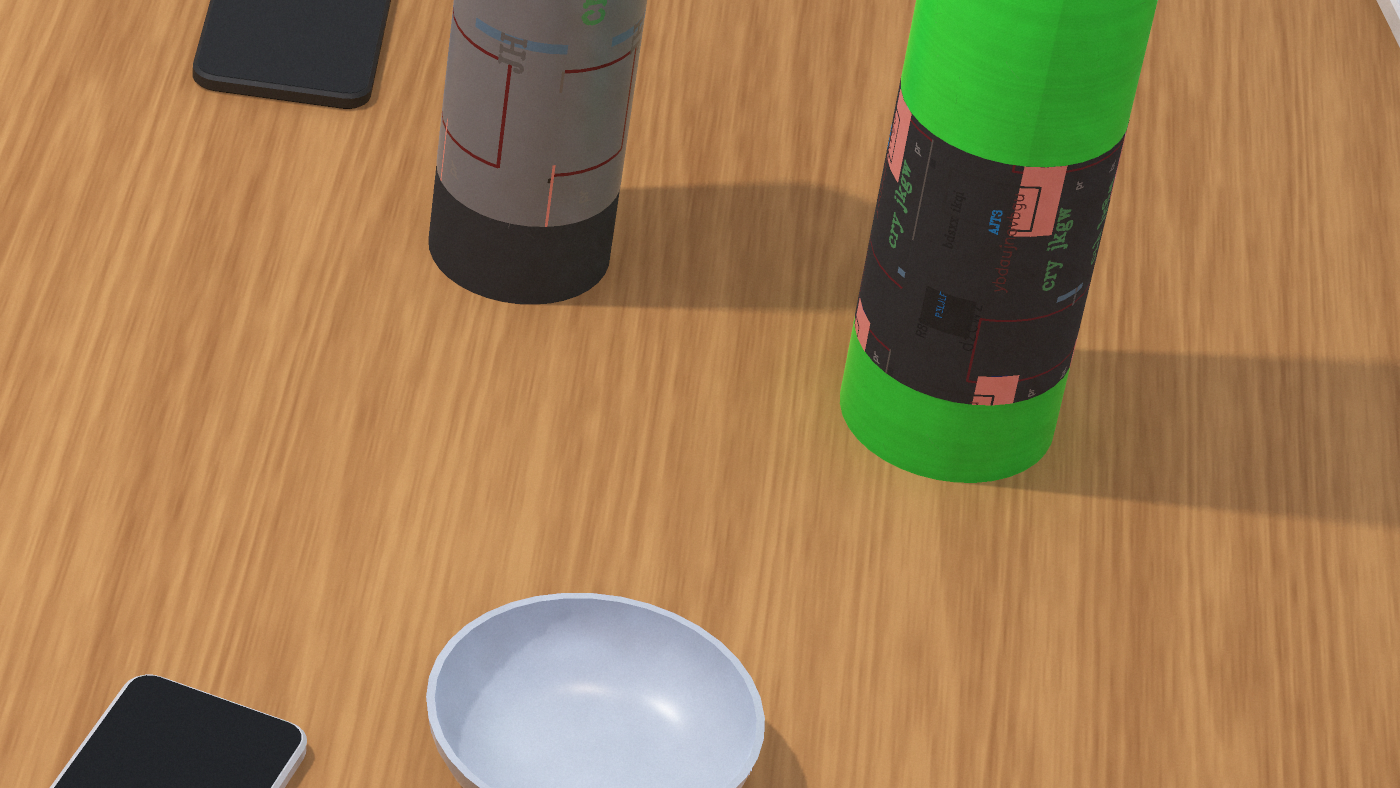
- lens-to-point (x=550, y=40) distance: 5.1ft
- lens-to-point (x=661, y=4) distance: 6.0ft
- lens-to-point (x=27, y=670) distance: 4.7ft
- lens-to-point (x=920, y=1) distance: 4.9ft
